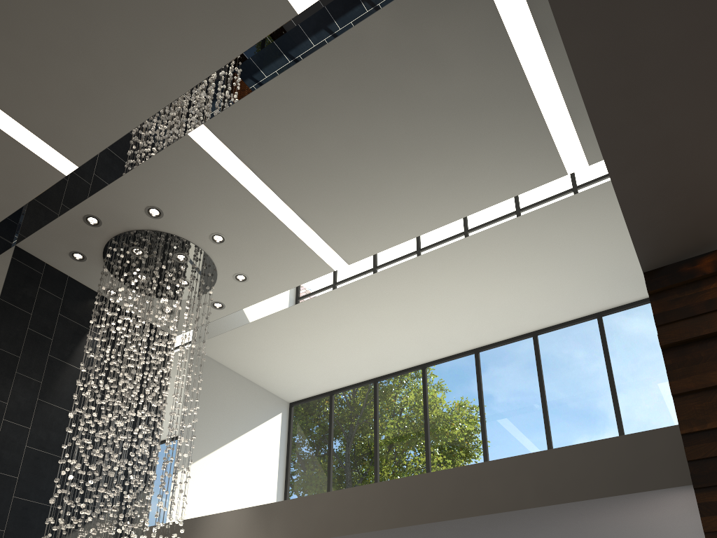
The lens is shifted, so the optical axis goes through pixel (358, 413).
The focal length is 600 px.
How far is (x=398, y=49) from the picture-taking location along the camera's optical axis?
4734 mm

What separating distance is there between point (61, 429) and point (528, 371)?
5.92 metres

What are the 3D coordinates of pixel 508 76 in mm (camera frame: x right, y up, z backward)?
(1227, 2761, -4933)

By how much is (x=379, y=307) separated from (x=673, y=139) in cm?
630

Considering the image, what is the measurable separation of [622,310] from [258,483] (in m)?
5.79

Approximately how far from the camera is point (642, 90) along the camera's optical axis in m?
1.57

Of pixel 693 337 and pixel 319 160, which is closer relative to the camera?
pixel 693 337

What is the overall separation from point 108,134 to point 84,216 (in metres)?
1.24

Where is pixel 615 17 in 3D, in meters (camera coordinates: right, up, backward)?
(0.60, 0.92, -1.40)

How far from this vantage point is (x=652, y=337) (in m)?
7.52

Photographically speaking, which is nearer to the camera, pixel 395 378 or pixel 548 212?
pixel 548 212

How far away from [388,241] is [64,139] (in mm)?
3323

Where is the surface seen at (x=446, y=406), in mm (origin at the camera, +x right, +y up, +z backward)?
(1285, 109, -8828)

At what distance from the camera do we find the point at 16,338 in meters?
6.62

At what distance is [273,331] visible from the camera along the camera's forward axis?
8494 millimetres

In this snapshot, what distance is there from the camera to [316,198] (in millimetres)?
6178

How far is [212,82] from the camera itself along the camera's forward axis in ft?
16.4

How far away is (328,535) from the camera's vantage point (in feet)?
20.6

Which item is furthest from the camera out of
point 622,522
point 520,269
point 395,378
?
point 395,378

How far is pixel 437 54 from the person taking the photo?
15.6ft

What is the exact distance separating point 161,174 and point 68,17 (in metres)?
1.54

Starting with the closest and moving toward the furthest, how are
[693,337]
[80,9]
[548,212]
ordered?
[693,337] → [80,9] → [548,212]

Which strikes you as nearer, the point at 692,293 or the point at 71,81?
the point at 692,293
